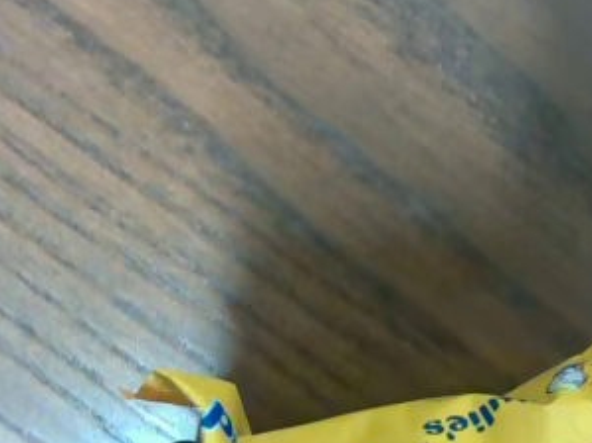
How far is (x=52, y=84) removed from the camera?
0.367ft

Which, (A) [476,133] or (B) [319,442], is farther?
(A) [476,133]

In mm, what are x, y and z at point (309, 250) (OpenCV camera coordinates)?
(3, 5, 103)

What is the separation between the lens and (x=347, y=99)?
10.4 cm

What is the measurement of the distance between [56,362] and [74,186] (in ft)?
0.094

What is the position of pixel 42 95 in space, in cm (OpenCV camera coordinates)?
(-4.1, -2.0, 11.2)

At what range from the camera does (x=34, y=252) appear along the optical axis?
0.110m

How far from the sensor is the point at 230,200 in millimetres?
106

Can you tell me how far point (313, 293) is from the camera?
103 millimetres

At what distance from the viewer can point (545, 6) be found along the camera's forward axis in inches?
3.96

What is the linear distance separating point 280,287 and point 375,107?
1.28 inches

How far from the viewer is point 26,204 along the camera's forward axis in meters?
0.111

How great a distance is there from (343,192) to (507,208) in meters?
0.026

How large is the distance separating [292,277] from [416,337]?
0.022 meters

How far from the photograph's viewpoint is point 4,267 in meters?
0.111

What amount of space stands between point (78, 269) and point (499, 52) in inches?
3.01

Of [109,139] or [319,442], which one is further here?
[109,139]

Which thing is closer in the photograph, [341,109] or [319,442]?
[319,442]

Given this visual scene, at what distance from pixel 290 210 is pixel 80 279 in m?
0.036

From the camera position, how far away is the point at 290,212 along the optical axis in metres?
0.104

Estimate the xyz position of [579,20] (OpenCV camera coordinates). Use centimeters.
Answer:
(4.6, -3.3, 10.0)
